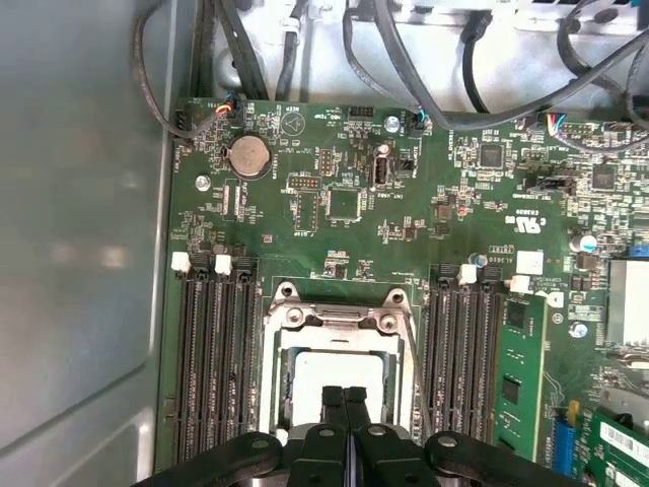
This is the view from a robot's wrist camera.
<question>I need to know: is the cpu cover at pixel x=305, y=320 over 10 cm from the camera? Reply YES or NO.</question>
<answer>YES.</answer>
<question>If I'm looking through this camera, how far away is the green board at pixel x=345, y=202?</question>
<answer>20.5 cm.</answer>
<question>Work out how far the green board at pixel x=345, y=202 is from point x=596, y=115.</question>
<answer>14.6 cm.</answer>
